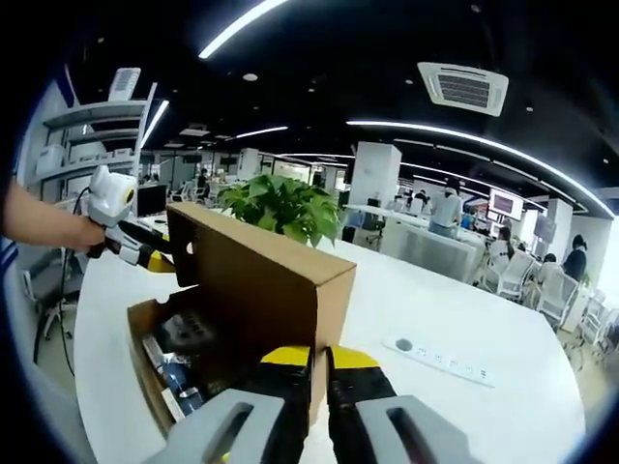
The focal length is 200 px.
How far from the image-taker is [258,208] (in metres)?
0.55

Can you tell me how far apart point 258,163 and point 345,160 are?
103.04 inches

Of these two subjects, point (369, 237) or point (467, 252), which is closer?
point (467, 252)

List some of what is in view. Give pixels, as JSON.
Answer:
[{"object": "raised cardboard lid", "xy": [256, 280]}]

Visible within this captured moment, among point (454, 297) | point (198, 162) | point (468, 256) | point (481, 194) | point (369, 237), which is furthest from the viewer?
point (198, 162)

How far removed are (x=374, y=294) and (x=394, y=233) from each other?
99.90 inches

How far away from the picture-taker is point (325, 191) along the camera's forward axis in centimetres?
60.8

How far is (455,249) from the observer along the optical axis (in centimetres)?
84.0

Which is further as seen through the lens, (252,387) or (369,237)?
(369,237)

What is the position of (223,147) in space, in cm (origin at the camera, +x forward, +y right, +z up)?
(560.8, -312.5, 335.6)

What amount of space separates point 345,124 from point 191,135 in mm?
4620

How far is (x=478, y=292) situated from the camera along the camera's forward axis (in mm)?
675

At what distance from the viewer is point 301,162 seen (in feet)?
19.06

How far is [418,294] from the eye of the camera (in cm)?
62.4

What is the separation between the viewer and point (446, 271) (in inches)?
34.96

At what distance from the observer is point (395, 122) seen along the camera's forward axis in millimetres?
3293

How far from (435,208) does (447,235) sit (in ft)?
1.26

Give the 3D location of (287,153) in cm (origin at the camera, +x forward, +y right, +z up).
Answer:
(566.5, -94.0, 291.1)
